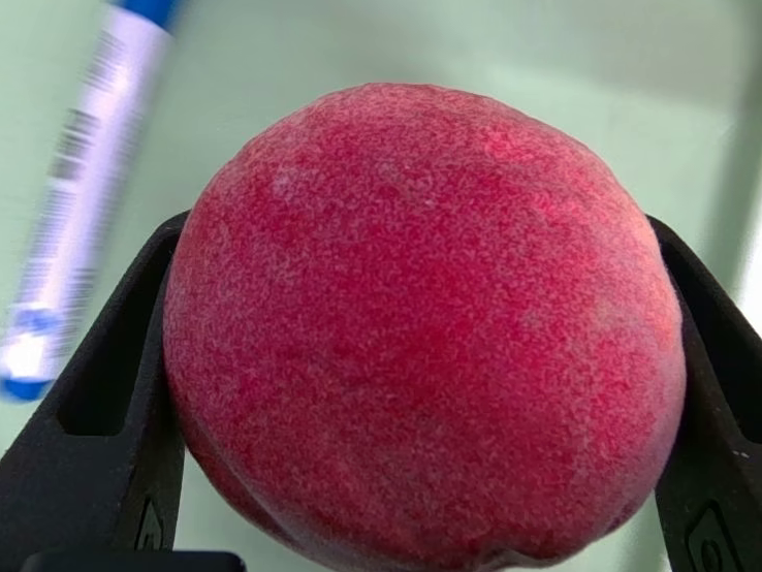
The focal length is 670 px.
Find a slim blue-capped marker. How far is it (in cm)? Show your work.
Pixel: (104, 123)
Edges: (65, 129), (132, 151)
Apparent span = sqrt((132 - 65)^2 + (151 - 129)^2) = 71 px
Physical span: about 1.8 cm
Distance = focal length * physical span / apparent span = 670 * 1.8 / 71 = 17.0 cm
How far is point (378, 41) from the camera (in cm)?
19.4
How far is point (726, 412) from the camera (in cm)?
8.5
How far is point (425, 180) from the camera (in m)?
0.082
